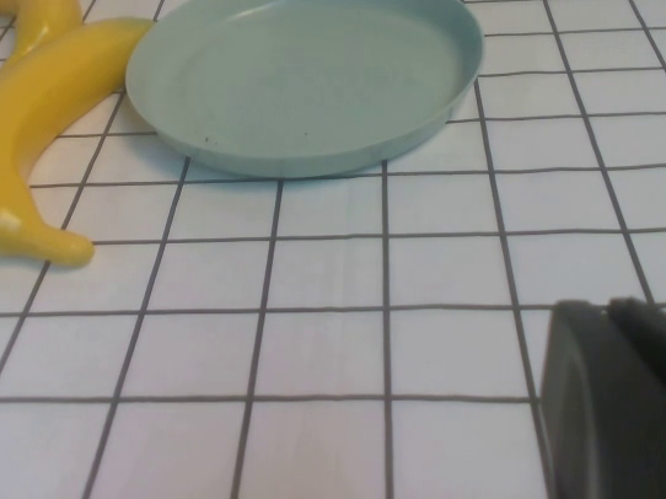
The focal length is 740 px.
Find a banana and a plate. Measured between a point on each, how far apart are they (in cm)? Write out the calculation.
Banana: pixel (11, 118), depth ≈ 34.0 cm
Plate: pixel (312, 71), depth ≈ 40.5 cm
Gap across the image ≈ 14.1 cm
Depth gap = 40.5 - 34.0 = 6.5 cm
Distance = sqrt(gap across the image^2 + depth gap^2) = sqrt(14.1^2 + 6.5^2) = 15.5 cm
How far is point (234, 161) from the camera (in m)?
0.336
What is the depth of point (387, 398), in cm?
25.7
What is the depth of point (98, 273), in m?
0.310
